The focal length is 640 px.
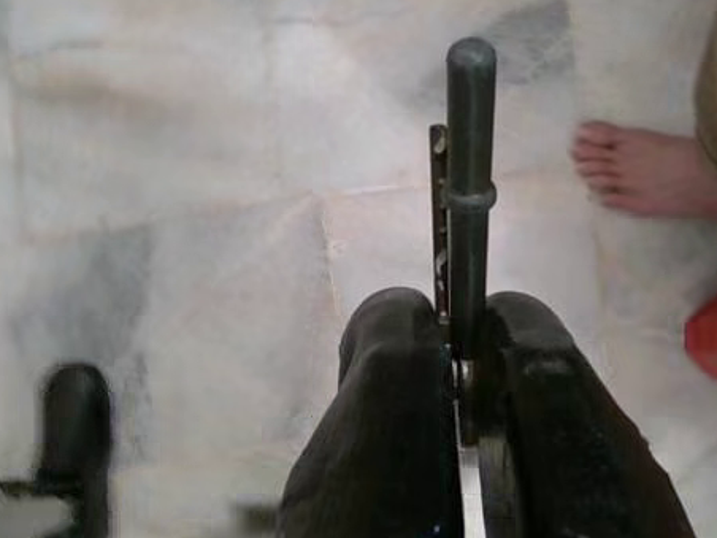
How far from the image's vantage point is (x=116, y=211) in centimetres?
66.0

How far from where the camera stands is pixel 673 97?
24.37 inches

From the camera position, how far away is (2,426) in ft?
2.131

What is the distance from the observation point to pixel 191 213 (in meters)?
0.655

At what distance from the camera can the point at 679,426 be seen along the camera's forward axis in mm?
625

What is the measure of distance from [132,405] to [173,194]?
21.2cm

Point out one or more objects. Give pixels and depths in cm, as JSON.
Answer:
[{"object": "key", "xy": [449, 211], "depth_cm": 8.2}]

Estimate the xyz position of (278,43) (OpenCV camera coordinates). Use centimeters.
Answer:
(-8.0, -22.9, 66.3)

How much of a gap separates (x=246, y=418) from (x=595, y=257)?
0.393 m

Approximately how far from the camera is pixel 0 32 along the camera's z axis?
688 millimetres

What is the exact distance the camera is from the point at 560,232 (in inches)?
25.84

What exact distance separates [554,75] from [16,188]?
0.552 meters

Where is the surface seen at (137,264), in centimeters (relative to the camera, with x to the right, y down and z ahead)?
(-21.7, -0.4, 65.3)

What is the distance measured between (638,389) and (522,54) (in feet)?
1.194

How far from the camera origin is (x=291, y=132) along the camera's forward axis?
655 millimetres
